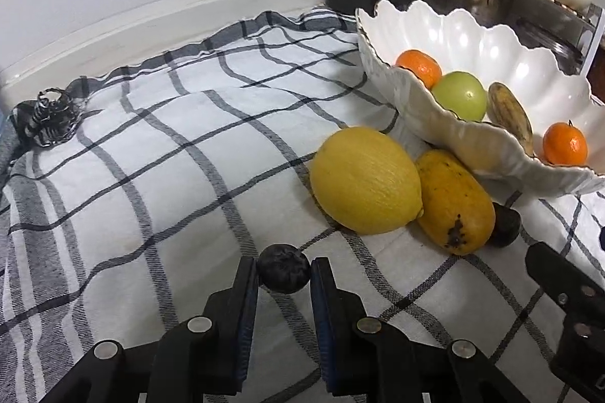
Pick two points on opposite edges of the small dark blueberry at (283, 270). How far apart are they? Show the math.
Actual span ≈ 2.0 cm
Edge pixels: (283, 243), (283, 293)
Span in the image = 293 - 243 = 50 px
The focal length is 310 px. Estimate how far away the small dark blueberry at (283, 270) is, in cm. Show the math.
Distance from the camera = focal length · actual span / span in the image = 310 · 2.0 / 50 = 12.4 cm
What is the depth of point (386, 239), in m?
0.17
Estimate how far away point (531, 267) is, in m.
0.12
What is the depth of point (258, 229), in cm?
17.9
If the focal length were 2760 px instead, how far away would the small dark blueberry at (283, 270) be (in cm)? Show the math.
Distance from the camera = focal length · actual span / span in the image = 2760 · 2.0 / 50 = 110.4 cm
